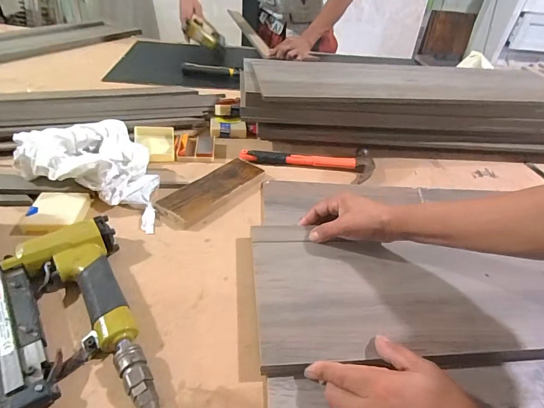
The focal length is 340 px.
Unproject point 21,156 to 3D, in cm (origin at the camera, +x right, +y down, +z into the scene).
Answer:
(-34.1, -6.5, 46.0)

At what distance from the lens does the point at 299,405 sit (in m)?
0.306

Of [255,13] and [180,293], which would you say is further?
[255,13]

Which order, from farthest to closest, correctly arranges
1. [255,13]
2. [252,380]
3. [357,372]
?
[255,13] → [252,380] → [357,372]

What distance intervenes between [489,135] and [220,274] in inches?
24.12

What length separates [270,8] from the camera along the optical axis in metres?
1.255

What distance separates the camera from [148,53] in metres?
1.048

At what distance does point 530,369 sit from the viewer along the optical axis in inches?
13.70

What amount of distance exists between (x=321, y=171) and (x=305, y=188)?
7.4 centimetres

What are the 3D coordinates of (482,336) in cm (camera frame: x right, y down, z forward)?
(22.1, 13.9, 35.5)

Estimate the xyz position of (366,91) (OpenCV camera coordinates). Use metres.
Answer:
(0.168, -0.202, 0.604)

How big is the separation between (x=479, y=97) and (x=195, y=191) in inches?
21.71

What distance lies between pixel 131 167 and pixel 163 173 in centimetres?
7.4

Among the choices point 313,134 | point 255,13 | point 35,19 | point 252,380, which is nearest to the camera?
point 252,380

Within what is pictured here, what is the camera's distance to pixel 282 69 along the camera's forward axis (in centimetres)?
67.2

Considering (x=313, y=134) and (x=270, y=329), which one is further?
(x=313, y=134)

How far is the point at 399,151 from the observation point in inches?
27.73

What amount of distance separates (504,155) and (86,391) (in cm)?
82.0

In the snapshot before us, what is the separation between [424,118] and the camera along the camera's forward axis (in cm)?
64.7

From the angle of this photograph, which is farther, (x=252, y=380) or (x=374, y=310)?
(x=374, y=310)

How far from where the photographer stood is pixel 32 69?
0.842m

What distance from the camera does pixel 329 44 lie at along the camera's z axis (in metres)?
1.338

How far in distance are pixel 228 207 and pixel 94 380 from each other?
0.919 feet
